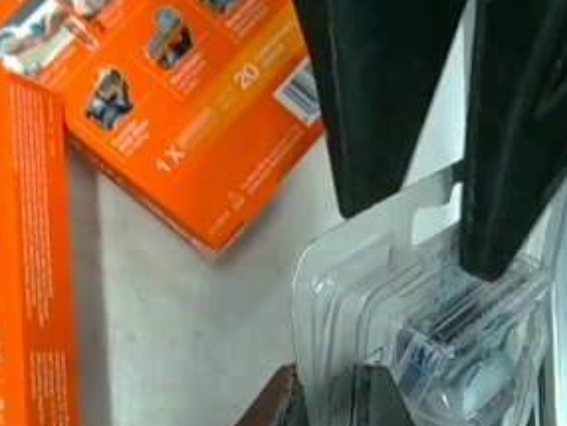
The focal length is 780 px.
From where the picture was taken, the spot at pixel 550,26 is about 12 centimeters away.
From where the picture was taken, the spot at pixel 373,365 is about 14 centimeters away.
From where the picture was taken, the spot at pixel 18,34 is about 29 centimeters away.
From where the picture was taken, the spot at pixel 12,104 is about 26 centimeters away.
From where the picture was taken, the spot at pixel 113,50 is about 29 centimeters away.
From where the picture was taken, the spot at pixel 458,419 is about 16 centimeters away.
